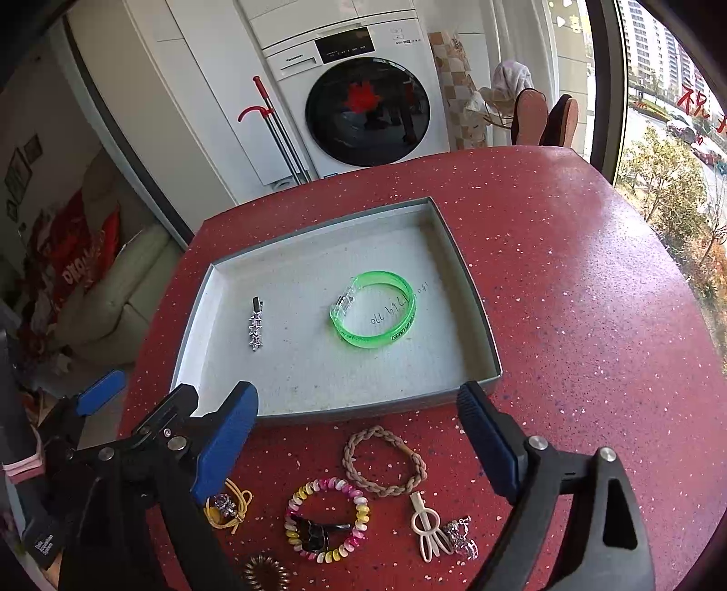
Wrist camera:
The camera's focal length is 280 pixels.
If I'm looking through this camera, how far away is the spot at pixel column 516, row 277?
23.3 centimetres
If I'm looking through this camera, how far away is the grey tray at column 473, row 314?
20.6 centimetres
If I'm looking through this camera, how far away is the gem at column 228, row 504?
17.8 centimetres
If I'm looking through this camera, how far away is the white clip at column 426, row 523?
14.1 centimetres
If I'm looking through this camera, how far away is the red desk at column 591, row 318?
18.4 centimetres
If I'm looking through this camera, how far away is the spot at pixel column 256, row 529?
16.5 centimetres
